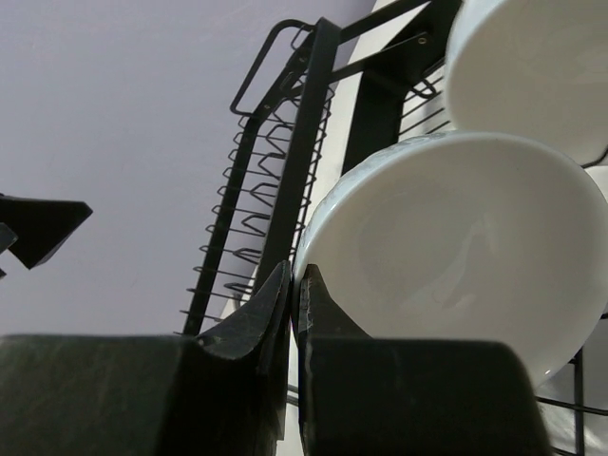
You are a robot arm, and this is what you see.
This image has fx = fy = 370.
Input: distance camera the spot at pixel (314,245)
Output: Around 130 mm.
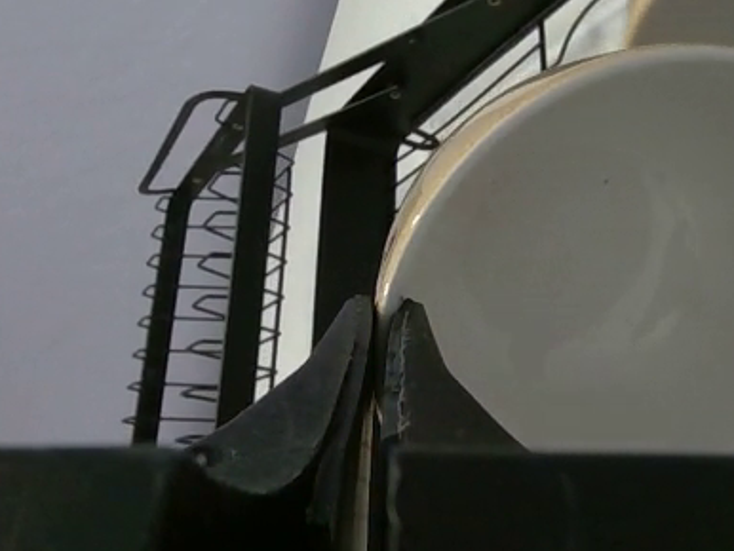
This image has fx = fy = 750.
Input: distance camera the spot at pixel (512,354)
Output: Around 166 mm.
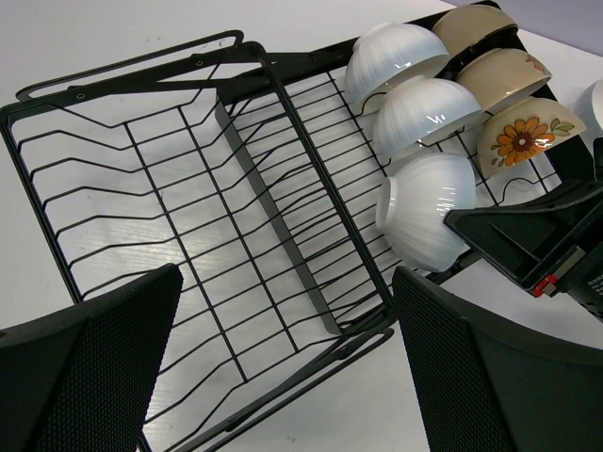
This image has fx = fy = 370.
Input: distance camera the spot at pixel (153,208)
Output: Around 387 mm.
